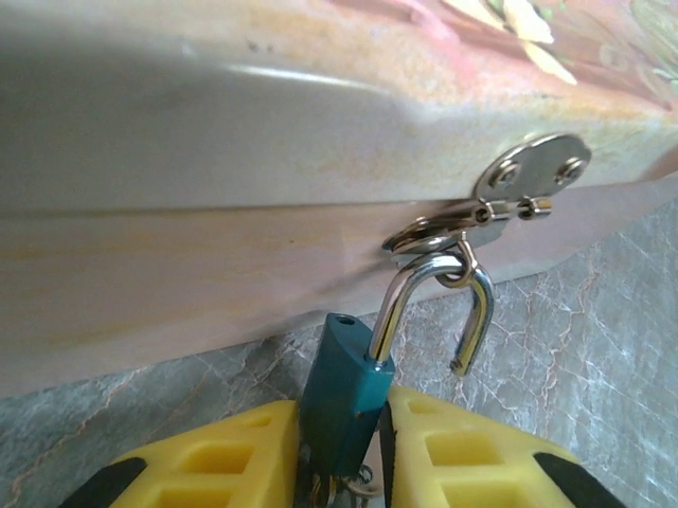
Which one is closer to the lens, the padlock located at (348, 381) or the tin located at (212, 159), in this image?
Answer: the tin
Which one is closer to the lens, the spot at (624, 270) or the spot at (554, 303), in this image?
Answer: the spot at (554, 303)
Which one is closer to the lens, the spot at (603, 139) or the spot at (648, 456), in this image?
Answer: the spot at (603, 139)
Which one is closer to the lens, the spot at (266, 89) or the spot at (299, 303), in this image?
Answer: the spot at (266, 89)
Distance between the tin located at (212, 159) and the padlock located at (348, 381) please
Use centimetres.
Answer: roughly 5.2 cm
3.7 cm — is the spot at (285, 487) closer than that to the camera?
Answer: no
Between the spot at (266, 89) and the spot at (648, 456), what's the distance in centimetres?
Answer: roughly 18.7 cm
